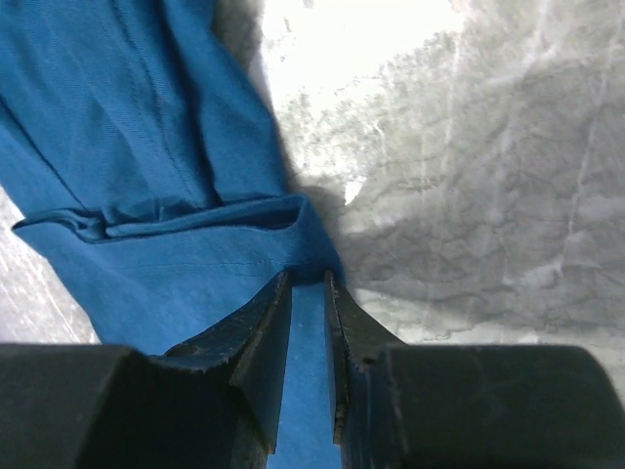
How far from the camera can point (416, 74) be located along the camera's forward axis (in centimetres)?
9.9

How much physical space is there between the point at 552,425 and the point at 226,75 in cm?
12.2

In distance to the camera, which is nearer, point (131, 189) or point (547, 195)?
point (547, 195)

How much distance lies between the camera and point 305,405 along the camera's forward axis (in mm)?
208

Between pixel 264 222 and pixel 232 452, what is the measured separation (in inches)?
3.52

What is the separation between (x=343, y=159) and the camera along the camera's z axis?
0.12 m

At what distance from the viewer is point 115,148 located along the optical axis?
0.525ft

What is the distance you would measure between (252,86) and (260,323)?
76 mm

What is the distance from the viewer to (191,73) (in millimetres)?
124

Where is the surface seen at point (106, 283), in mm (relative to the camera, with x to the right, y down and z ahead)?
(-133, 32, 238)

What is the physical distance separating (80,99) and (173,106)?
63 millimetres

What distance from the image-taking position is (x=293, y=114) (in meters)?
0.12

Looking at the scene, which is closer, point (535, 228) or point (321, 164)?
point (535, 228)

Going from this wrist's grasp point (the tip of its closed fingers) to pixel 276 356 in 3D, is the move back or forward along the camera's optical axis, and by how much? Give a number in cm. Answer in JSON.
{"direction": "back", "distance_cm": 2.2}

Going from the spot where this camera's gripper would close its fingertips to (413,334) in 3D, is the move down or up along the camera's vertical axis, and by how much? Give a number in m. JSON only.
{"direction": "down", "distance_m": 0.021}

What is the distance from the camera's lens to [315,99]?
117mm

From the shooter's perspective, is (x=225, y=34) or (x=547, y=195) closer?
(x=547, y=195)

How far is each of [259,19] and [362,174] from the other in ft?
0.18

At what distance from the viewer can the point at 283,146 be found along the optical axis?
13.3 cm

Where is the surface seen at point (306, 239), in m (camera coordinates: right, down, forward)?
(-0.005, 0.003, 0.144)

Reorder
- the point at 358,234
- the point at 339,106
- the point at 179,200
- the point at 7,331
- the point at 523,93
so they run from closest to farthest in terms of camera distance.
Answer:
1. the point at 523,93
2. the point at 339,106
3. the point at 358,234
4. the point at 179,200
5. the point at 7,331

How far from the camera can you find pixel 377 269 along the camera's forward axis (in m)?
0.14

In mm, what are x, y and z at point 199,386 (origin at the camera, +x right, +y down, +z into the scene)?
(-16, 21, 52)

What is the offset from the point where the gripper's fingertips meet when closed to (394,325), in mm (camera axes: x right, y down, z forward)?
(34, 18, 1)

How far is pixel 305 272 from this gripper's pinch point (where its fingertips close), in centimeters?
0.5

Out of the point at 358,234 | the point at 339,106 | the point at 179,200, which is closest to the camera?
the point at 339,106

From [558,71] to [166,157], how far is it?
4.80 inches
